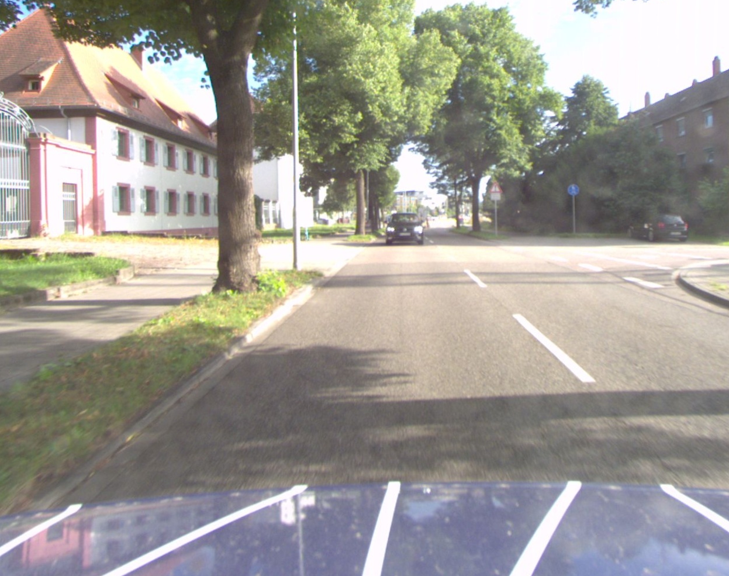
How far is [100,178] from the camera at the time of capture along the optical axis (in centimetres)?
2687

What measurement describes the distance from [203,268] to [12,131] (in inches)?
749

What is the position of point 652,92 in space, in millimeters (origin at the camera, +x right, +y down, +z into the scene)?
(30642, -20573, 52330)

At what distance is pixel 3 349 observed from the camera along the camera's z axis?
6.83 m

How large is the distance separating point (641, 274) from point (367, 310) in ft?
24.9

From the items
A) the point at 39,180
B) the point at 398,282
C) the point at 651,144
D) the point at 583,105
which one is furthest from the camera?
the point at 583,105

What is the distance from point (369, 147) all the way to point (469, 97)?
460 inches

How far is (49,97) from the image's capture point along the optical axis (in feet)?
86.5

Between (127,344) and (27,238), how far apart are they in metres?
20.3

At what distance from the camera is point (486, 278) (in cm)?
1252

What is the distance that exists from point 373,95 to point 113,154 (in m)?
13.9

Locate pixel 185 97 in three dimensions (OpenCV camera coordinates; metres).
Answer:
(-15.50, -16.62, 45.66)

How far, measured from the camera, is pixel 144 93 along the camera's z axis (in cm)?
3553

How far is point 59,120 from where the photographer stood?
2648 centimetres

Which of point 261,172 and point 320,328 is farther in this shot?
point 261,172

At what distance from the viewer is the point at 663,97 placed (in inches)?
1975

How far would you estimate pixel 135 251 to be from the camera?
65.8 feet

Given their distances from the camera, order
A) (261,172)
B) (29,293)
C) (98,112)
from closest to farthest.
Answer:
(29,293), (98,112), (261,172)

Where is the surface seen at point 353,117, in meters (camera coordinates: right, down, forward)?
(-0.46, -8.89, 26.97)

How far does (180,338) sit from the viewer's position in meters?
6.91

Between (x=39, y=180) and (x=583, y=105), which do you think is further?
(x=583, y=105)

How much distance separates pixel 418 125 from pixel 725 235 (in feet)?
56.9

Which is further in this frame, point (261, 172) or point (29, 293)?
point (261, 172)
